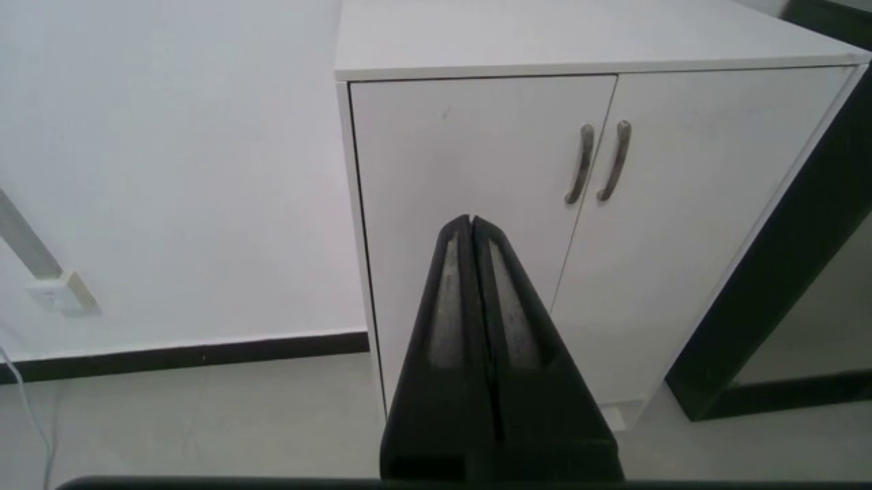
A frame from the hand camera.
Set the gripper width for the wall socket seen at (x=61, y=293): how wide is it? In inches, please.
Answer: ~3.0in
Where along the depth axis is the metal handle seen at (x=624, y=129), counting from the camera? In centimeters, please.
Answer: ~37.0cm
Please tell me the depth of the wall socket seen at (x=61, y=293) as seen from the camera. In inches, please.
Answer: ~27.5in
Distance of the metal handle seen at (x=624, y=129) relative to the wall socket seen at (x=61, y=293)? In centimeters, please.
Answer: ~83.4cm
